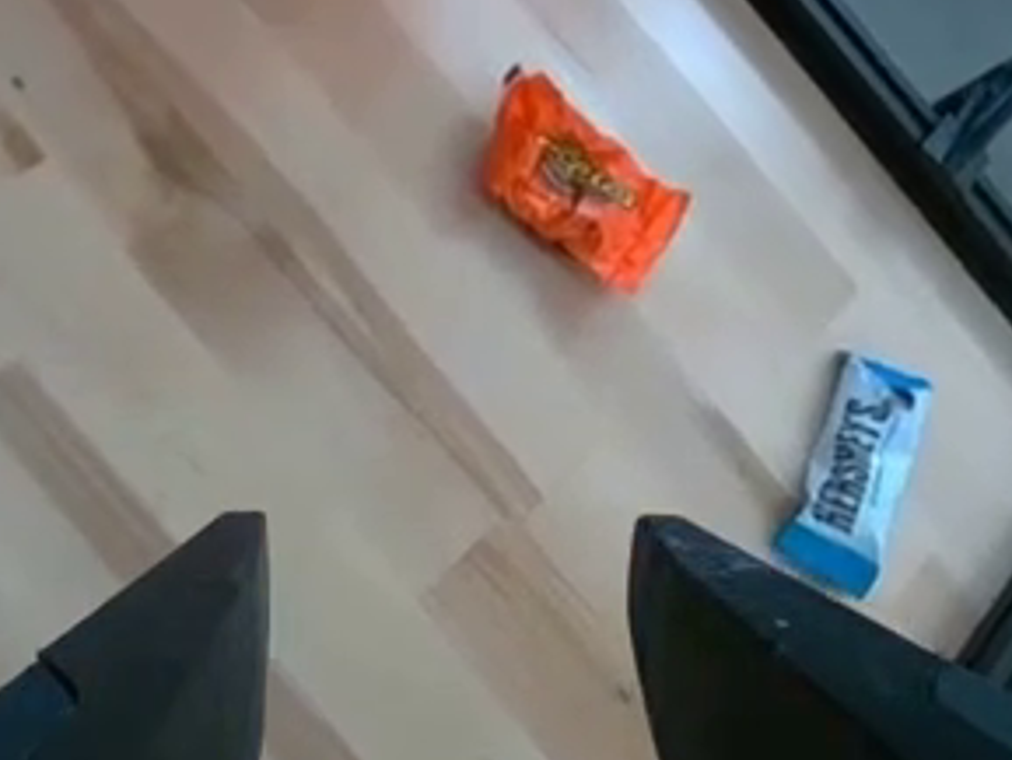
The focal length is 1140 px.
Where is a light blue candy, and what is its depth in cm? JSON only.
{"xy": [856, 471], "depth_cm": 39.0}
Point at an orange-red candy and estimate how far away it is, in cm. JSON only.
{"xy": [586, 180], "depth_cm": 38.5}
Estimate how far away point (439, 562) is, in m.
0.347
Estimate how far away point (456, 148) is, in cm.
38.9
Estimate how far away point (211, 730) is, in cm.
8.2
